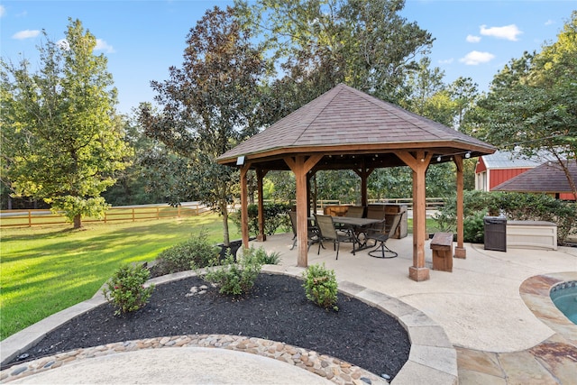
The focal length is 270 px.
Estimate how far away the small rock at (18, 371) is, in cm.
243.4
